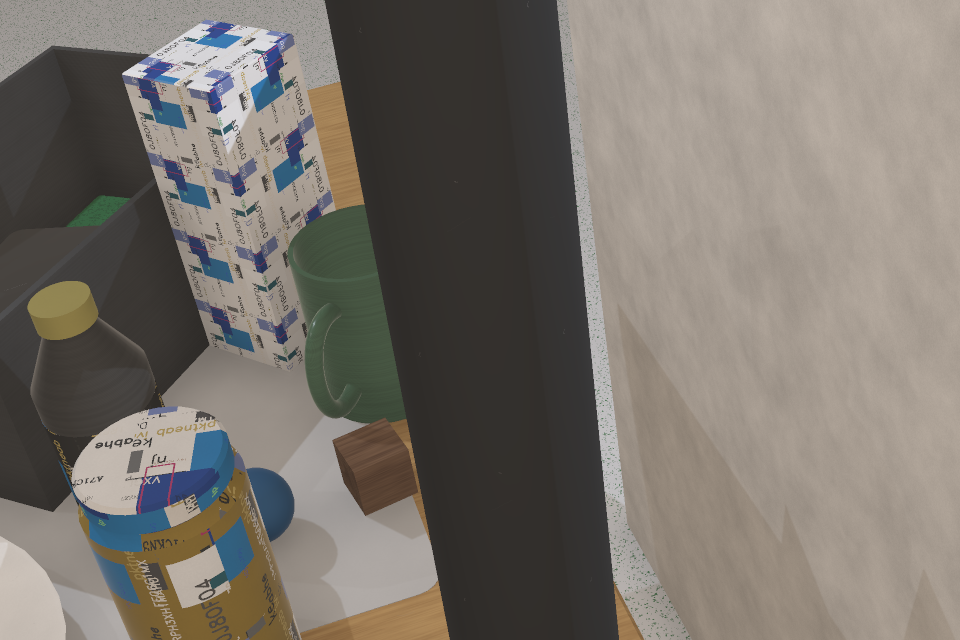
Input: Calculate the distance from the block located at column 375, row 466 to the box located at column 235, row 177. Use mm.
Output: 179 mm
Input: What depth would a depth sensor at the camera report for the jar located at column 180, row 531? Use mm.
Output: 576 mm
Input: Distance, the spot at pixel column 459, row 211 to the jar located at column 180, row 531? Use mm.
Output: 354 mm
Input: Distance from the spot at pixel column 881, row 585 to the spot at pixel column 366, row 172? Use mm.
Output: 700 mm
Input: What's nearer the camera in this picture, the box located at column 235, row 177 or the spot at pixel column 459, row 211?
Output: the spot at pixel column 459, row 211
Input: How far into the scene is the block located at column 375, row 466, counting from the camera? Use mm.
Output: 732 mm
Input: Tell me how far into the scene the spot at pixel column 160, row 154 sits, measured from the camera. Use mm.
Output: 801 mm
